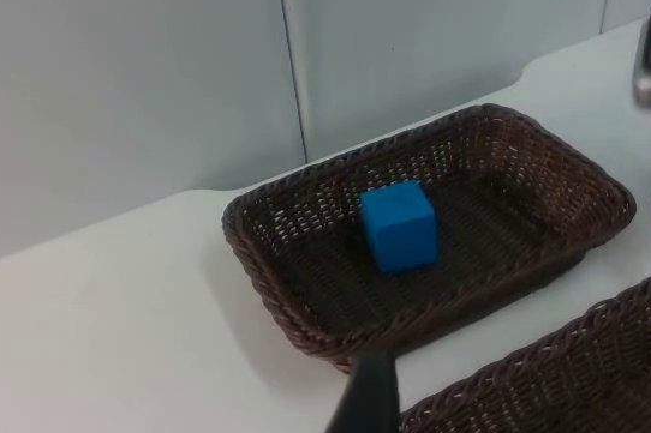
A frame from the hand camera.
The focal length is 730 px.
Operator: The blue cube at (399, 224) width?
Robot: 5.5cm
